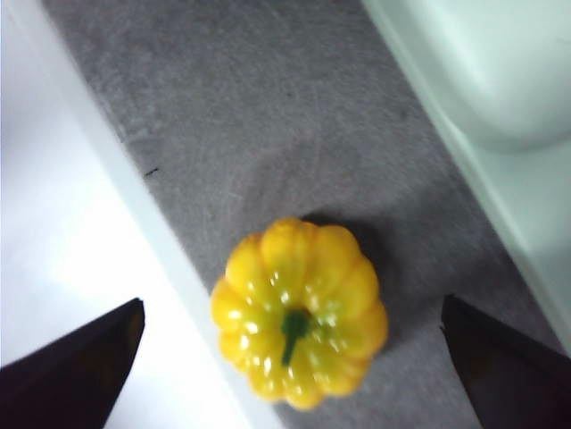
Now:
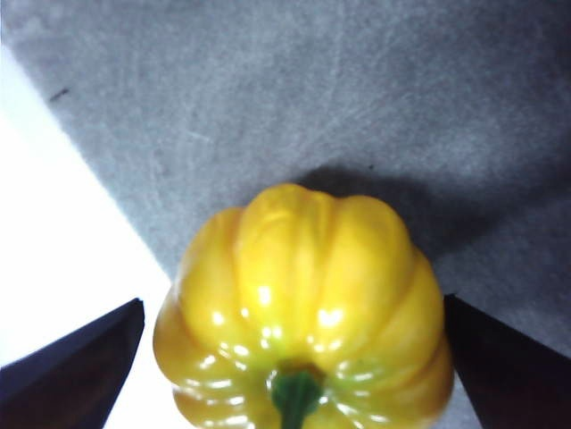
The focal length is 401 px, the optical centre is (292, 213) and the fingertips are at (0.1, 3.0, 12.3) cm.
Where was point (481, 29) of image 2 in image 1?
[394, 137]
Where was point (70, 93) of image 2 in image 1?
[159, 170]
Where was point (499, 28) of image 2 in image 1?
[404, 136]
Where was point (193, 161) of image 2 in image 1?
[230, 211]
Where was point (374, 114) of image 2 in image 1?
[339, 182]
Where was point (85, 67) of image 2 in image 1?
[170, 155]
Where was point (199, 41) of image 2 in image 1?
[239, 142]
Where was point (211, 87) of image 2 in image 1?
[245, 167]
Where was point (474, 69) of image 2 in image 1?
[393, 158]
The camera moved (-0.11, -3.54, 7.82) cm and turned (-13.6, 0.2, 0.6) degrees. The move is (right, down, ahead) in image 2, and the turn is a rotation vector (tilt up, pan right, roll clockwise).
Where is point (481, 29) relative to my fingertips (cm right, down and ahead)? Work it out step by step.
Match in image 1: (394, 137)
Lens distortion: small
With the camera's turn undone = (394, 137) rotated by (13.6, -0.2, -0.6) degrees = (399, 31)
Shift in x = 399 − 481 = -82 px
Pixels from centre = 399 − 292 = 107 px
Depth = (focal length × move right − pixels from centre × move ahead) / shift = (401 × (-0.11) − 107 × 7.82) / (-82) = (-44.11 − 836.74) / (-82) = -880.85 / (-82) = 10.7 cm
Right of the camera = (x − centre x) × depth / focal length = (481 − 292) × 10.7 / 401 = 5.0 cm
Down from the camera = (y − centre y) × depth / focal length = (29 − 213) × 10.7 / 401 = -4.9 cm
Offset = (right, down, depth) − fingertips = (5.0, -4.9, 10.7) − (0.1, 3.0, 12.3) = (4.9, -7.9, -1.6) cm
Is that point where the fingertips would close? no
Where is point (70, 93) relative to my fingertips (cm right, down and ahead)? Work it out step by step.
Match in image 1: (159, 170)
Lens distortion: small
With the camera's turn undone = (159, 170) rotated by (13.6, -0.2, -0.6) degrees = (149, 71)
Shift in x = 149 − 70 = 79 px
Pixels from centre = 149 − 292 = -143 px
Depth = (focal length × move right − pixels from centre × move ahead) / shift = (401 × (-0.11) − (-143) × 7.82) / 79 = (-44.11 − (-1118.26)) / 79 = 1074.15 / 79 = 13.6 cm
Right of the camera = (x − centre x) × depth / focal length = (70 − 292) × 13.6 / 401 = -7.5 cm
Down from the camera = (y − centre y) × depth / focal length = (93 − 213) × 13.6 / 401 = -4.1 cm
Offset = (right, down, depth) − fingertips = (-7.5, -4.1, 13.6) − (0.1, 3.0, 12.3) = (-7.6, -7.1, 1.3) cm
Is that point where the fingertips would close? no
